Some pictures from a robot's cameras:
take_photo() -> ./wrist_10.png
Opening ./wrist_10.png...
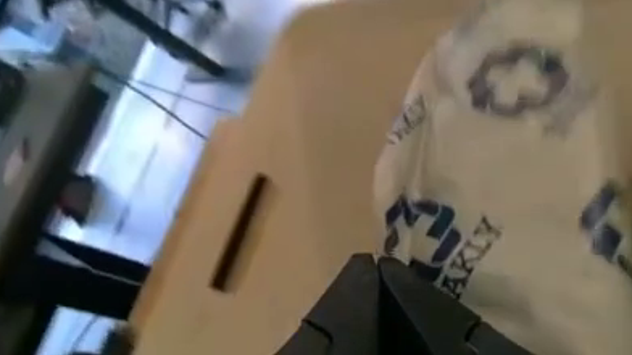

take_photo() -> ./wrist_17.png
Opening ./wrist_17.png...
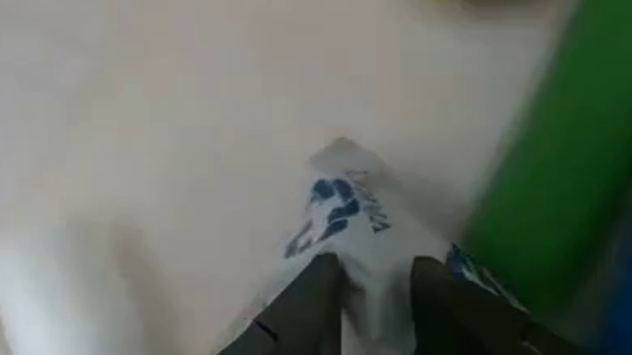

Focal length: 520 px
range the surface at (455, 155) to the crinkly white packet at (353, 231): 7 cm
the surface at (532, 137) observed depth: 14 cm
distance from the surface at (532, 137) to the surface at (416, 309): 6 cm
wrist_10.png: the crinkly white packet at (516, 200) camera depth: 11 cm
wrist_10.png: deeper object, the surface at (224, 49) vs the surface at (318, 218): the surface at (224, 49)
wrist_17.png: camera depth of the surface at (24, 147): 23 cm
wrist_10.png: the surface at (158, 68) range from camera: 340 cm
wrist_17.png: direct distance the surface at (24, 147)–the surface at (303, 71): 13 cm
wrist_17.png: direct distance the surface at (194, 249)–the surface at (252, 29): 8 cm
